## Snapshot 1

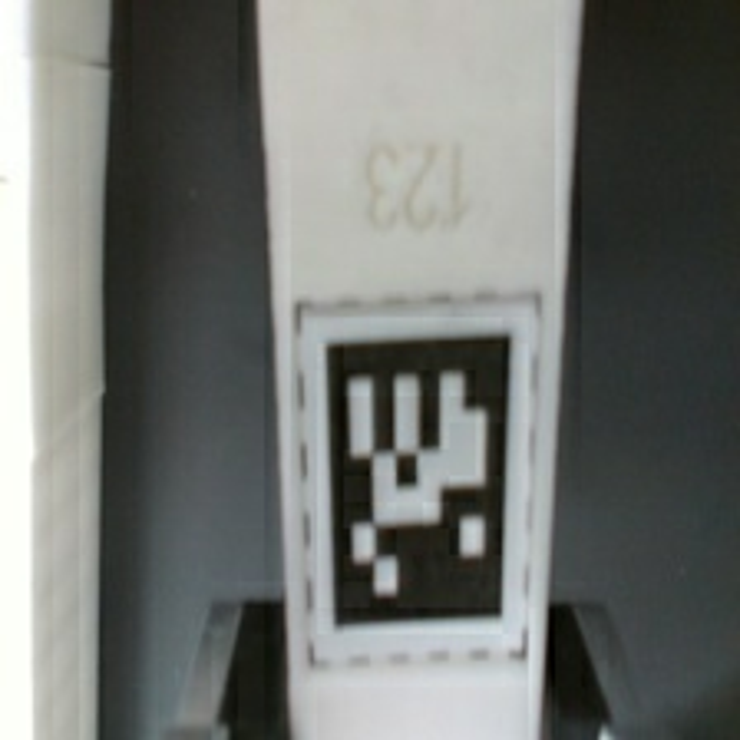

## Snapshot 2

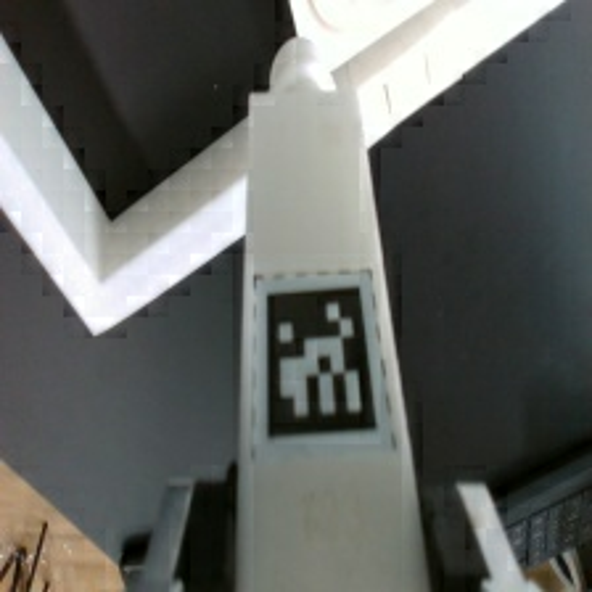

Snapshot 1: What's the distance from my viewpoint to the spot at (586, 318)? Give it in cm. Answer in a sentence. The spot at (586, 318) sits about 13.9 centimetres away.
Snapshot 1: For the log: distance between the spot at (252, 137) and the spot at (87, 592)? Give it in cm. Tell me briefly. Roughly 8.9 centimetres in a straight line.
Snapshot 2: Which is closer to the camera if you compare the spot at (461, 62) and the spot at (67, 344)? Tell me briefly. the spot at (461, 62)
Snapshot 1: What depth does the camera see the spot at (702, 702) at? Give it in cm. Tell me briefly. Roughly 15.3 centimetres from the viewpoint.
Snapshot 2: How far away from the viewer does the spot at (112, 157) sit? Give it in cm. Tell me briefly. Somewhere near 23.9 centimetres.
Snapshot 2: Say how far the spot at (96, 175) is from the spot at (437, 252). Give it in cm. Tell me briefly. ~22.6 centimetres
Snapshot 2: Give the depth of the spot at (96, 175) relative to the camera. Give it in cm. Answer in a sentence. It's about 24.3 centimetres away.
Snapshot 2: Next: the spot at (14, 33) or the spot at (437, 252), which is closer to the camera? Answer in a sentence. The closer one is the spot at (14, 33).
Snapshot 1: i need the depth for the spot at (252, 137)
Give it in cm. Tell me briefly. Close to 13.8 centimetres.
